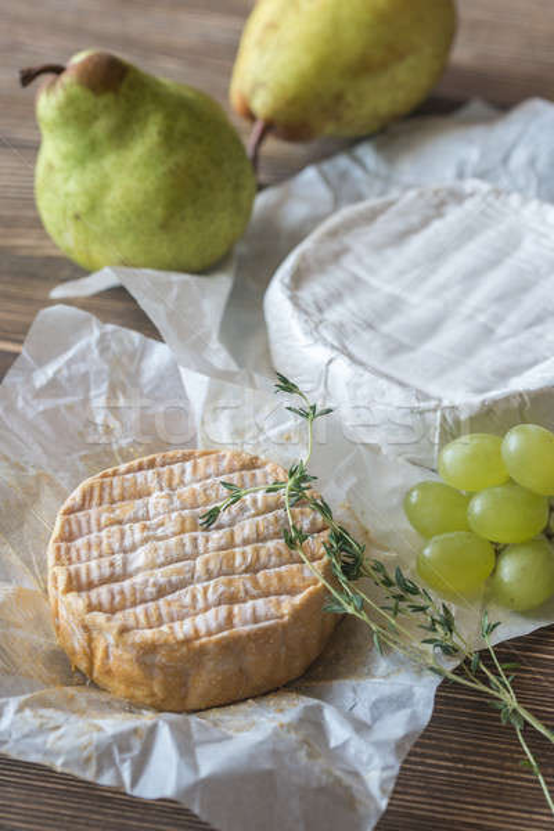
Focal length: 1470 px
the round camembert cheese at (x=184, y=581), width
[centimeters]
about 7.9cm
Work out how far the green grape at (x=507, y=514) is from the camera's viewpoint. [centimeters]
about 40.7cm
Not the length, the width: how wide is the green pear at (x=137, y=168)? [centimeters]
about 6.9cm
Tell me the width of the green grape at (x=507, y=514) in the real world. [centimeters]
about 1.7cm
